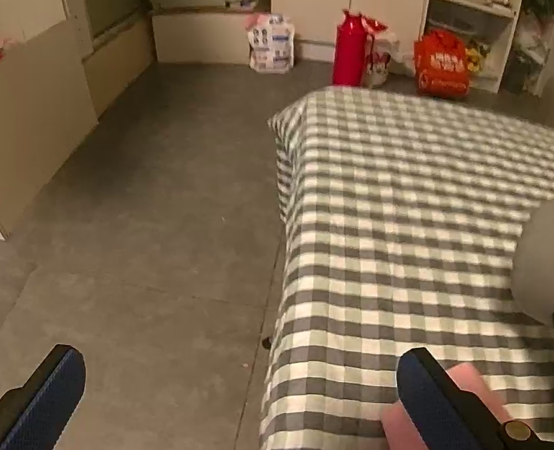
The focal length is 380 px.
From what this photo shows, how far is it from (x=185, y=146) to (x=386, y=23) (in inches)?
43.31

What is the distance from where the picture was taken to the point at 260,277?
85.9cm

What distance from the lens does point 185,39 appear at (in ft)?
5.33

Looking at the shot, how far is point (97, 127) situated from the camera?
128.8 cm

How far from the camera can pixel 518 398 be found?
0.18 m

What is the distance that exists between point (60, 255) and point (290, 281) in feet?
2.76

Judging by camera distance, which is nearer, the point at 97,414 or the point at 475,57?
the point at 97,414

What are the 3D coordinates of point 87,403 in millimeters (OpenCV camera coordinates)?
(-363, 347, 615)

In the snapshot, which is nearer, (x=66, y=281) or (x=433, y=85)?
(x=66, y=281)

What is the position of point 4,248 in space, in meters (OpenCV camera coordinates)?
(-0.754, 0.060, 0.866)

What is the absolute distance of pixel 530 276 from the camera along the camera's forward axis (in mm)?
161

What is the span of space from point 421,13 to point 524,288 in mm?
1723

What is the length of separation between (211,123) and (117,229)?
1.844 feet

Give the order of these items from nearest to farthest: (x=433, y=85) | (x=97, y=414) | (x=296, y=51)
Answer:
(x=97, y=414) < (x=433, y=85) < (x=296, y=51)

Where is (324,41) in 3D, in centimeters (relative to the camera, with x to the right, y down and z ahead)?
(24.0, -86.8, 165.2)

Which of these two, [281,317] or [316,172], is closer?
[281,317]

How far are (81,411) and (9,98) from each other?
2.748ft

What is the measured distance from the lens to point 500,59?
5.361ft

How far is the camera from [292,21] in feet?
5.28

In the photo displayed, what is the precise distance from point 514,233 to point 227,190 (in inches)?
34.02

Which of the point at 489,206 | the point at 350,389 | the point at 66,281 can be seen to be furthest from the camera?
the point at 66,281

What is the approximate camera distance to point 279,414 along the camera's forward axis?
0.18 meters

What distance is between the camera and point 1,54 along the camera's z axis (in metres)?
0.75
